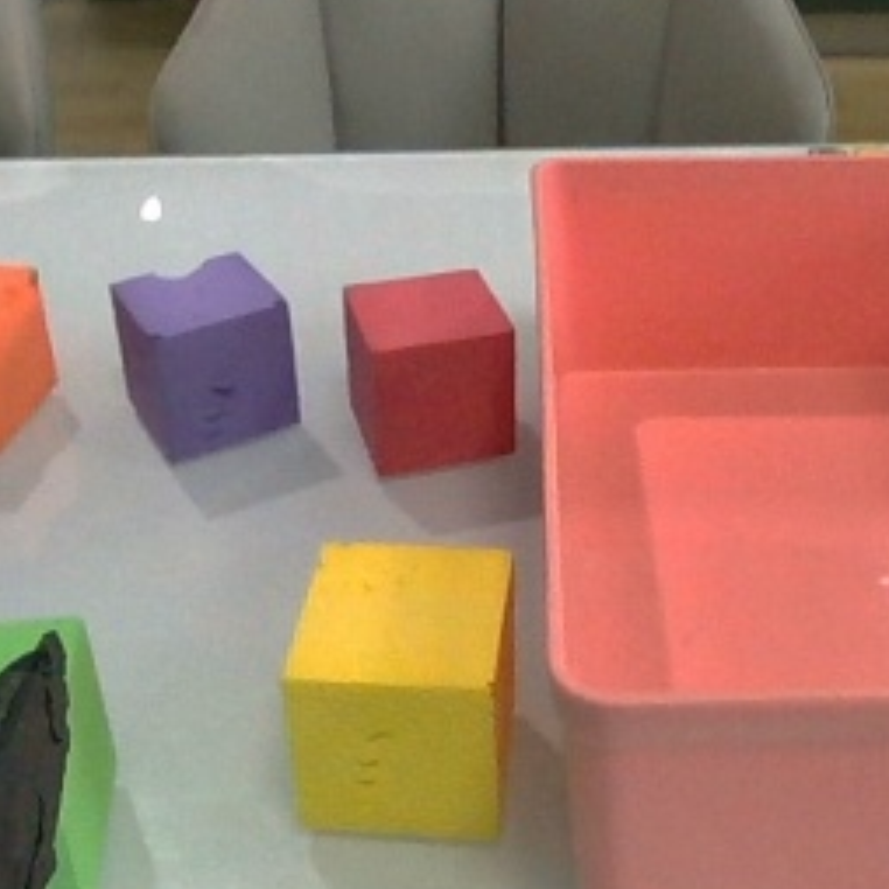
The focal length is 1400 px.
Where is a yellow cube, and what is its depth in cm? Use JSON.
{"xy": [397, 663], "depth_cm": 39.0}
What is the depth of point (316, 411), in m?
0.627
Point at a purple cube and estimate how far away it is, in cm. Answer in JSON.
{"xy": [204, 337], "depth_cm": 56.9}
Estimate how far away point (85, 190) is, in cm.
85.3
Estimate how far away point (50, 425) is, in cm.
61.9
